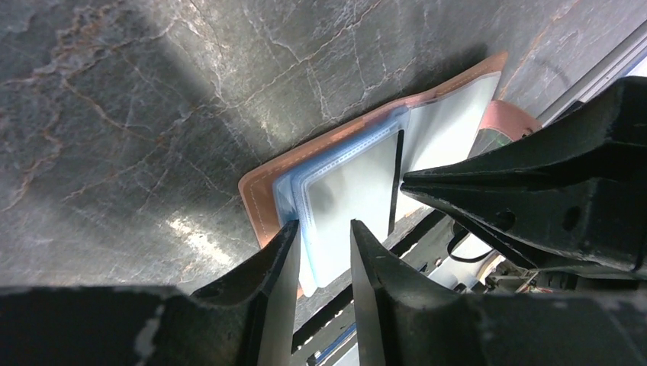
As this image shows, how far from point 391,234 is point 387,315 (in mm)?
196

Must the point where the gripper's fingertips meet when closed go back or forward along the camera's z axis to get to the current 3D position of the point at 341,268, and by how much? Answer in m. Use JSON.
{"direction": "forward", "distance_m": 0.053}

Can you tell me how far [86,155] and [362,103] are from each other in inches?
3.83

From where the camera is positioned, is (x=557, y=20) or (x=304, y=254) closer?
(x=304, y=254)

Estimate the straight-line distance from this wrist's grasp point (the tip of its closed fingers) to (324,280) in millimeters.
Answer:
60

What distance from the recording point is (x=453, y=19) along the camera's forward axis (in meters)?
0.143

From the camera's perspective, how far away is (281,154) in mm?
128

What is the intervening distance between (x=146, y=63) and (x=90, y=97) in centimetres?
1.5

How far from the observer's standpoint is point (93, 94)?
77 mm

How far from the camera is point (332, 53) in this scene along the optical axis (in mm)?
114

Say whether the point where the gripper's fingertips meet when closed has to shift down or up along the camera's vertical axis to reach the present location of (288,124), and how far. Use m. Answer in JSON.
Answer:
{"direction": "up", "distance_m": 0.040}

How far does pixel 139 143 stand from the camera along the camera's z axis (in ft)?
0.298

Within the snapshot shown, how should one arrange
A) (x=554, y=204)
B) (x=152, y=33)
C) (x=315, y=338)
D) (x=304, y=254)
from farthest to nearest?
1. (x=315, y=338)
2. (x=304, y=254)
3. (x=554, y=204)
4. (x=152, y=33)

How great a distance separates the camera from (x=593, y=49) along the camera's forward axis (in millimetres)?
288

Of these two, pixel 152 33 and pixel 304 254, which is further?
pixel 304 254

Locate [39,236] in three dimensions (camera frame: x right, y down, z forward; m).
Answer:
(-0.079, 0.014, 0.089)

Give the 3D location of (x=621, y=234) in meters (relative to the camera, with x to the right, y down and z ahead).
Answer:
(0.073, 0.013, 0.082)

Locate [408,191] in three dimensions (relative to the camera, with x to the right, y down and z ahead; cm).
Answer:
(4.5, 0.4, 18.7)

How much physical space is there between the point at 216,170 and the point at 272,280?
0.161ft

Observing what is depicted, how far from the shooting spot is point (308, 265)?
0.176 m

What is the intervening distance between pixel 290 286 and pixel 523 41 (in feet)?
0.651

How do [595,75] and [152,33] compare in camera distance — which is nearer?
[152,33]

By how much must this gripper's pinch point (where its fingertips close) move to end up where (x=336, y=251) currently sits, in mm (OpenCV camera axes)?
(6, 19, 36)

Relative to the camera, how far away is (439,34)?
14.4cm

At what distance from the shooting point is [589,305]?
32 mm

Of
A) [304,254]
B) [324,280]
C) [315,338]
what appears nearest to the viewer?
[304,254]

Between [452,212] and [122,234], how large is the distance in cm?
15.7
